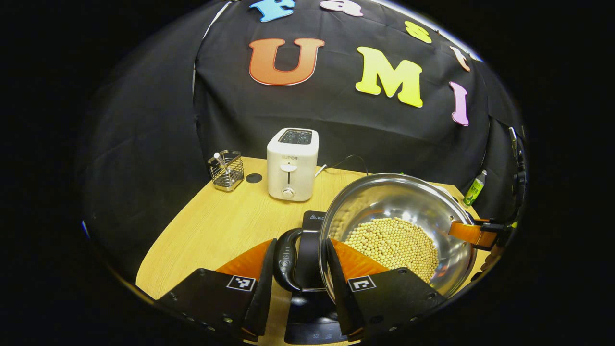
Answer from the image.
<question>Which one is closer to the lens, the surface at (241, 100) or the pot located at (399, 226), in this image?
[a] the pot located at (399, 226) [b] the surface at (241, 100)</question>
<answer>a</answer>
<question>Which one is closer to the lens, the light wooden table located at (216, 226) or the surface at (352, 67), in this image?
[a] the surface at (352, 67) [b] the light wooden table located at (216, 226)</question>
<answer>b</answer>
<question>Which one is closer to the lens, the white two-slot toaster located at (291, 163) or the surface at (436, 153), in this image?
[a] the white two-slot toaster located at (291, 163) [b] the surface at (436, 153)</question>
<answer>a</answer>
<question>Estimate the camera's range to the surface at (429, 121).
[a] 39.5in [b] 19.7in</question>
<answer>b</answer>
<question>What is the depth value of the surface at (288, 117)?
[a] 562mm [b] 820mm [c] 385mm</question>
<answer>a</answer>
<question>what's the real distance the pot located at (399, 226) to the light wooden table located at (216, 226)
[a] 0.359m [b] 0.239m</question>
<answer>a</answer>
